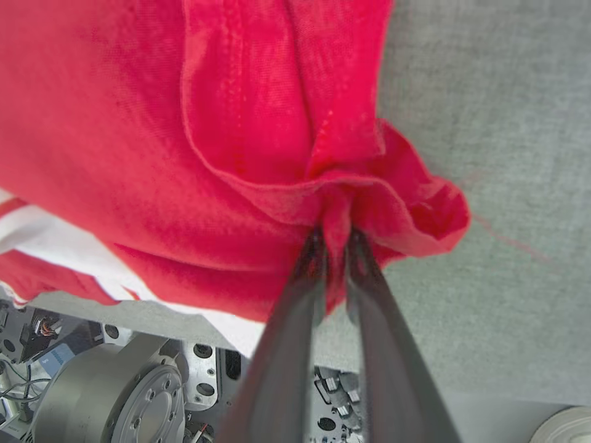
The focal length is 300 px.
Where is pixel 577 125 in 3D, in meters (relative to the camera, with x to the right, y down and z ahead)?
(0.079, -0.027, 0.073)

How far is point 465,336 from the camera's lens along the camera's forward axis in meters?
0.11

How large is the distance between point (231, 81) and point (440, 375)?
137 millimetres

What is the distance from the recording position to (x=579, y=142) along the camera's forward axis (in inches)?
2.94

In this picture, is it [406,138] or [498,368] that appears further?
[498,368]

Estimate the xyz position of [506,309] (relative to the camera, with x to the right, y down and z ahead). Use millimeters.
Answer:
(77, 32, 101)

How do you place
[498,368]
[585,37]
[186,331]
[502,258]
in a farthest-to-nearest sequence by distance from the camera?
[186,331]
[498,368]
[502,258]
[585,37]

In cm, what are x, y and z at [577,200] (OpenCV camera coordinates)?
(8.6, -0.6, 8.0)

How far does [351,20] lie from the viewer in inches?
3.01

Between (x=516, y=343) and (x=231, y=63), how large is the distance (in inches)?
5.54

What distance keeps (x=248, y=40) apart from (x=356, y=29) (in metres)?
0.03

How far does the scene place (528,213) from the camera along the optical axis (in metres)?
0.09

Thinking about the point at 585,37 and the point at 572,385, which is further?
the point at 572,385

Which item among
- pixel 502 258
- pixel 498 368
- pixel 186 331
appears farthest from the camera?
pixel 186 331

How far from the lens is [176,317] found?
16.0cm

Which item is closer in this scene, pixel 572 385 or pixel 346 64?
pixel 346 64

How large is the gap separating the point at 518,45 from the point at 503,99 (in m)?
0.01

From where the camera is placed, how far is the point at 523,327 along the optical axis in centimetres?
10.3

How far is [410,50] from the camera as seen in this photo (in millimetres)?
78

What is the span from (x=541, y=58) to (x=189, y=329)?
18.0cm

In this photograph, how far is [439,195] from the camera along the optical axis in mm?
87

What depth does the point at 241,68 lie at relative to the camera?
0.09 m

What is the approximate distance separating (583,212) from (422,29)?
0.242 ft
